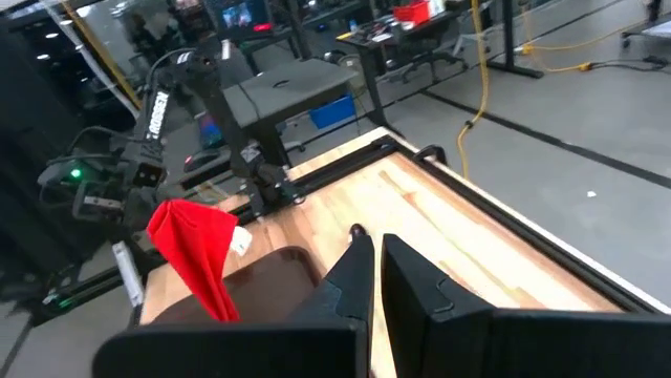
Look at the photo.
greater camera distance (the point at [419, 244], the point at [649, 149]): point at [649, 149]
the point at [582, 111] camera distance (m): 2.4
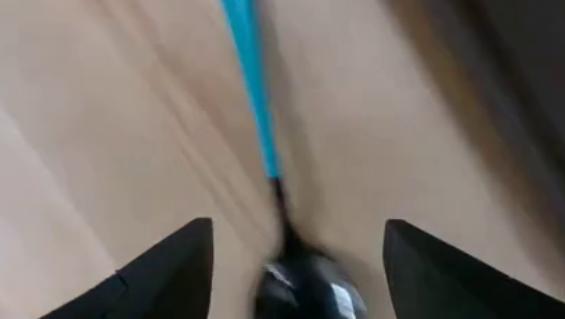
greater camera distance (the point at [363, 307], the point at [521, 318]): point at [363, 307]
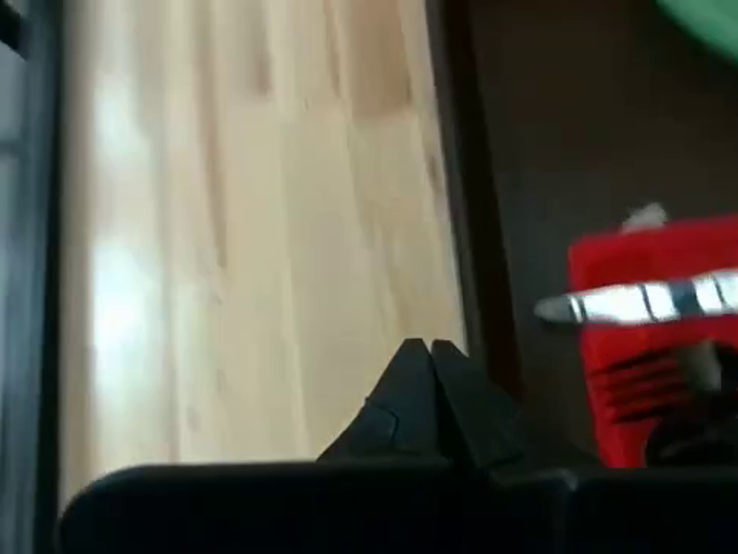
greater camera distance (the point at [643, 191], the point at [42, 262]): point at [42, 262]
